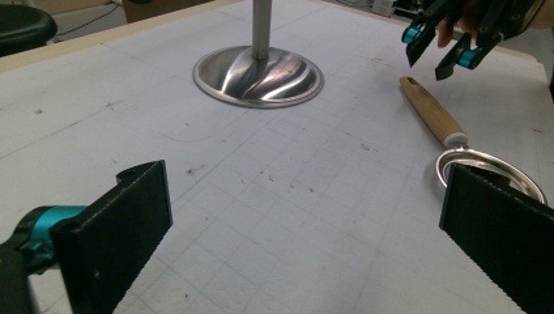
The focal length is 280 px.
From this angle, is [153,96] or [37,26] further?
[37,26]

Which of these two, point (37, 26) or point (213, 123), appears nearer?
point (213, 123)

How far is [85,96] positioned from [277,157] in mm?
194

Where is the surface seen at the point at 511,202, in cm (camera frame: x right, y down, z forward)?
(5.6, 1.1, 6.7)

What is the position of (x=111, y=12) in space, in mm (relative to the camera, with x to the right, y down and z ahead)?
(-1236, -1080, 2100)

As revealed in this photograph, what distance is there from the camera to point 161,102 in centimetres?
27.1

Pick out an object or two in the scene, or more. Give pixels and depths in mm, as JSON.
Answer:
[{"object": "spoon", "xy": [431, 114], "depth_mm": 273}]

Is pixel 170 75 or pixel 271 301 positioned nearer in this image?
pixel 271 301

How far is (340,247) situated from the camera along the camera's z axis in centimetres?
17.4

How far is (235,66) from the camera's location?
324 mm

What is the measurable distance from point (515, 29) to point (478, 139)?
0.328ft

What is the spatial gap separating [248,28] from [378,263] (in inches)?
15.59

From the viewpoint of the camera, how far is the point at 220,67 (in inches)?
12.67

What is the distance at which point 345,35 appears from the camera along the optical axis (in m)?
0.46

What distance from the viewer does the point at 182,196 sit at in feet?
0.63

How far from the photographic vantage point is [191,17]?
1.482 feet

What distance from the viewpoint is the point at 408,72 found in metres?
0.38

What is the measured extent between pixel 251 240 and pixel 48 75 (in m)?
0.28
